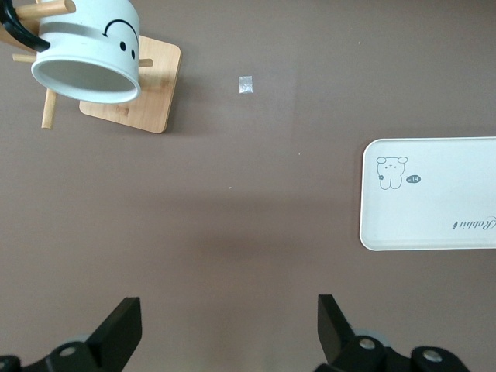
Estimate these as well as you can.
Should the hand be moved left or right to match up with the black handle? left
Should the hand be moved left or right to match up with the wooden peg at pixel (50, 100)? left
Where does the wooden peg at pixel (50, 100) lie vertically with respect to the gripper's line of approach, according to the wrist camera in centimetres? up 14
How much higher or lower than the tool line is the black handle, as seen by the wrist camera in centimetres? up 18
What's the distance to the wooden peg at pixel (50, 100) from the camera position in centimetres? Digits only. 32
